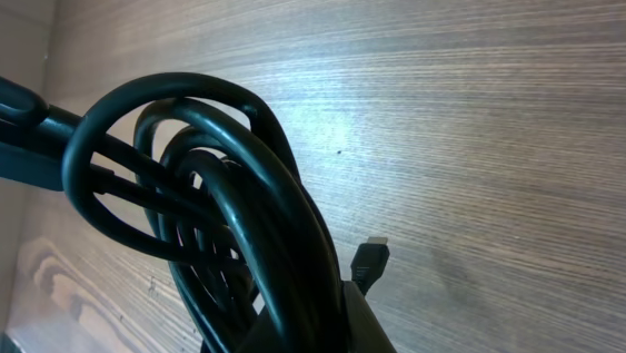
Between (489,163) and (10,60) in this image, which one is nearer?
(489,163)

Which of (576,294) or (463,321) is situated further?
(463,321)

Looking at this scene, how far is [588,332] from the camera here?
214 millimetres

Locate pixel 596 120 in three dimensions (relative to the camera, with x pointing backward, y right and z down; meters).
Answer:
(-0.217, 0.176, -0.035)

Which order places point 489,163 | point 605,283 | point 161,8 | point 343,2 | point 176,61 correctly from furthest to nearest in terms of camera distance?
point 161,8, point 176,61, point 343,2, point 489,163, point 605,283

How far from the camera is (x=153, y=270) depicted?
487mm

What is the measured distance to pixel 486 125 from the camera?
255 millimetres

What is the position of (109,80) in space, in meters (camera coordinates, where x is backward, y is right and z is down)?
(-0.606, -0.342, -0.161)

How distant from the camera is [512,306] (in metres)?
0.238

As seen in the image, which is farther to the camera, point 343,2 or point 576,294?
point 343,2

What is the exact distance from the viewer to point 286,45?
37.4 centimetres

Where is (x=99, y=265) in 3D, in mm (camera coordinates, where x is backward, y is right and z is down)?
(-578, -338, 140)

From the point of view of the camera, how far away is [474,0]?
26.4 centimetres

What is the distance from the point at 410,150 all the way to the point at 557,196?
10.5cm

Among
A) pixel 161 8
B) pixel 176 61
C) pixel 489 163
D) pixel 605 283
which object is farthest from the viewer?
pixel 161 8

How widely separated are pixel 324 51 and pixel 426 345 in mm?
268

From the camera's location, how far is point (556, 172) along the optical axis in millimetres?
228

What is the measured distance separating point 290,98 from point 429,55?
143mm

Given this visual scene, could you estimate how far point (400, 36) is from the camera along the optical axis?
29.8 cm

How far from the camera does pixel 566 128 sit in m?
0.226

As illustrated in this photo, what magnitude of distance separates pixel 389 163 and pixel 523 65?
0.388 ft

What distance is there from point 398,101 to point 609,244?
170 mm

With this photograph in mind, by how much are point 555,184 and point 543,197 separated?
1.1 centimetres
